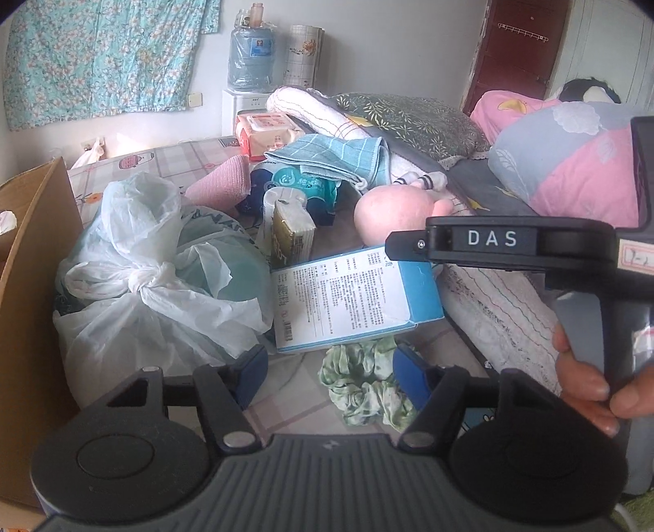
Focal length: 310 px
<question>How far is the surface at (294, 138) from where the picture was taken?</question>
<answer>49.5 cm</answer>
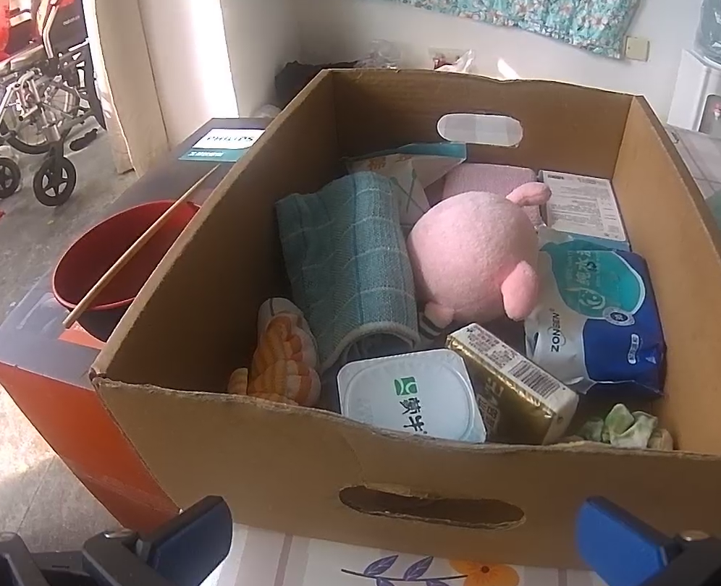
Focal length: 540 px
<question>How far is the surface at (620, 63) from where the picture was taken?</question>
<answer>175.2 cm</answer>
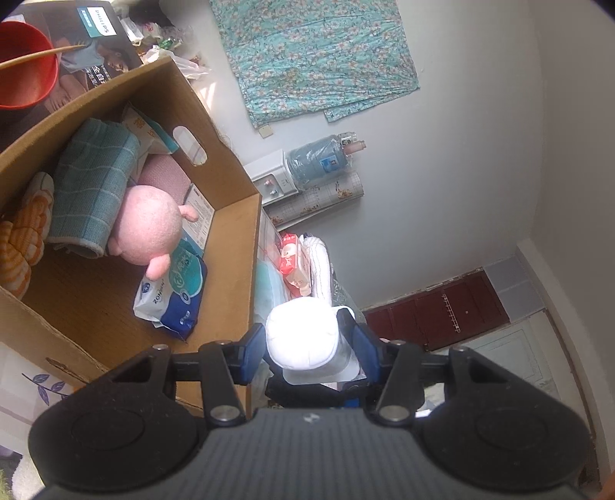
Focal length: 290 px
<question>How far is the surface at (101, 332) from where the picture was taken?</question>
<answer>23.0 cm</answer>
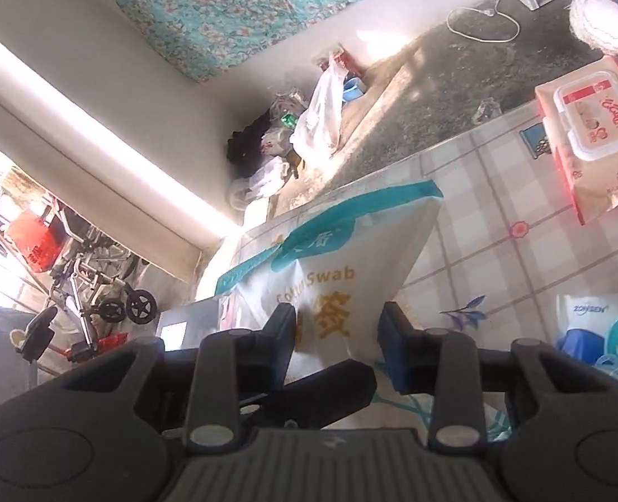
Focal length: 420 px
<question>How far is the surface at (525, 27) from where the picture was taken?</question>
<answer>119.7 cm</answer>
